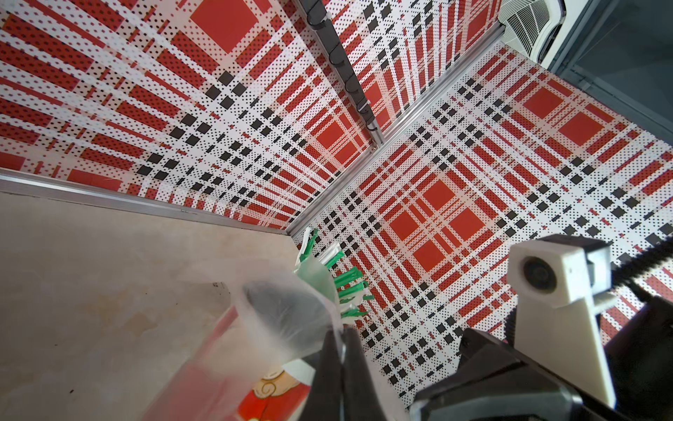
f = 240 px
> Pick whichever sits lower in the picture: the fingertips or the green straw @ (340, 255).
the fingertips
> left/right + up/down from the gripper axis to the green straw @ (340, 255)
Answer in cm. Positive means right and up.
(0.1, -21.8)
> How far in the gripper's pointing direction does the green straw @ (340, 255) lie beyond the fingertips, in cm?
33.9
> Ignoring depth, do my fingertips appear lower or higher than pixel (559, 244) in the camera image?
lower
